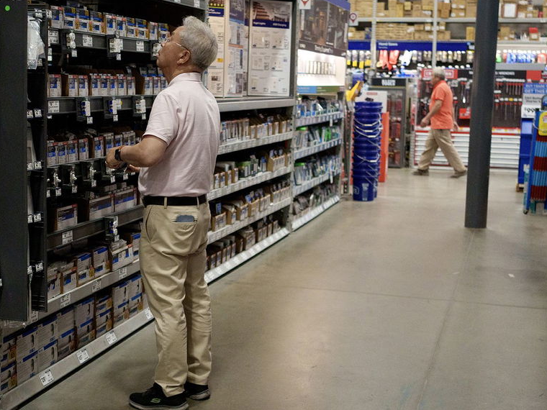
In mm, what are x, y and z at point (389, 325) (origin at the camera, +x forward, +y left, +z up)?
(5116, -748, -780)

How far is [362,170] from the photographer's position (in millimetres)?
10476

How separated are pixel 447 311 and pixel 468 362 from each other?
989mm

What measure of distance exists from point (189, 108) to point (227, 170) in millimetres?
2743

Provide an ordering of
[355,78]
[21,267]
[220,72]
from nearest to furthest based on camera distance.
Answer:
[21,267]
[220,72]
[355,78]

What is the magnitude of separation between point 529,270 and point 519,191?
5.19 meters

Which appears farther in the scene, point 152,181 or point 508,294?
point 508,294

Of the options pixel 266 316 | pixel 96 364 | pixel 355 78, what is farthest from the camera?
pixel 355 78

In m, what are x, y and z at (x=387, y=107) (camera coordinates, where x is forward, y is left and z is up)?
(13.86, -2.01, 1.72)

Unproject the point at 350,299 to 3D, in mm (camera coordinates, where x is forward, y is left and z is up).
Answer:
(5713, -560, -684)

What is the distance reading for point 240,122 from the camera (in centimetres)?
652

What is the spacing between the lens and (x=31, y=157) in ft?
11.6

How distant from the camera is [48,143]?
148 inches

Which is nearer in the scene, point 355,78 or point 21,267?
point 21,267

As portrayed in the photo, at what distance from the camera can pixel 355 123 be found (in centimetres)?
1067

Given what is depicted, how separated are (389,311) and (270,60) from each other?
315cm

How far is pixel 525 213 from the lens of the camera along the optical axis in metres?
9.69

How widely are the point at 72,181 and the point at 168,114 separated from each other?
0.72 meters

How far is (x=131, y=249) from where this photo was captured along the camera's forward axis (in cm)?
471

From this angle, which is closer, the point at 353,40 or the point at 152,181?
the point at 152,181

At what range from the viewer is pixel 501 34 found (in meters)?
16.3

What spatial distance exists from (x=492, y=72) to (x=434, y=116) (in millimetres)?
4390

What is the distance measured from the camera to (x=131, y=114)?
15.3 ft
